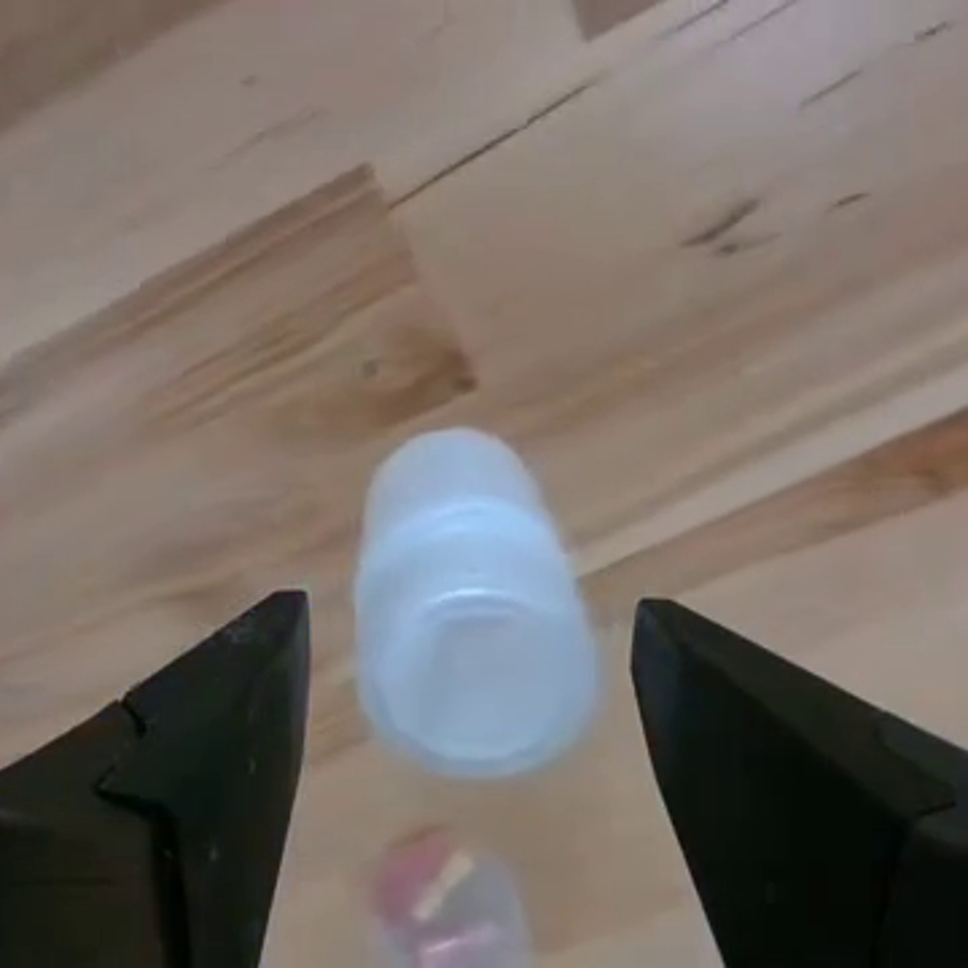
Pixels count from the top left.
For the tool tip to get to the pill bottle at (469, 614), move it 0.2 centimeters left, 0.3 centimeters up and 0.2 centimeters forward.
